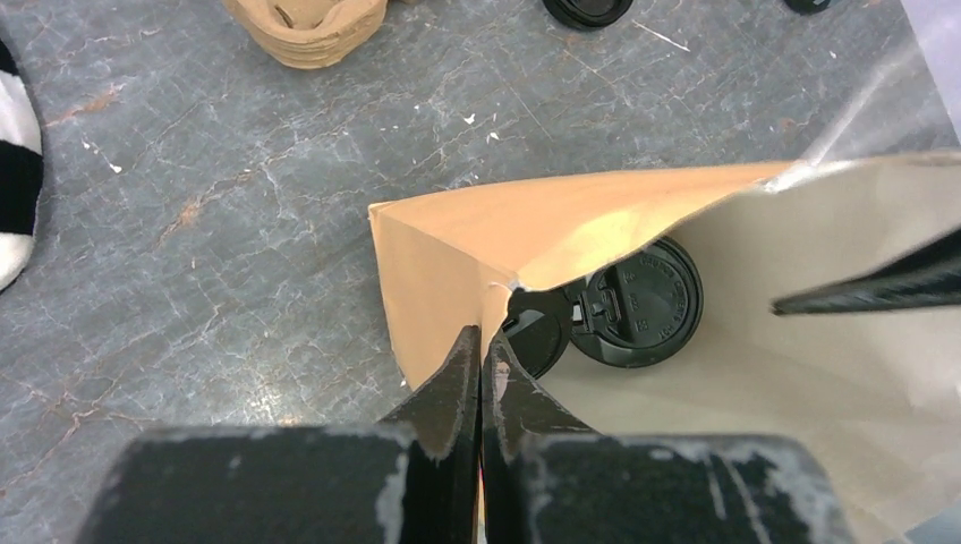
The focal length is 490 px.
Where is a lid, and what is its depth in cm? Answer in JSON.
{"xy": [638, 300], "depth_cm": 30.5}
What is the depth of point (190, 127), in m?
0.362
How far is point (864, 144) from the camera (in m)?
0.554
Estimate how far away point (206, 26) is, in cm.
37.5
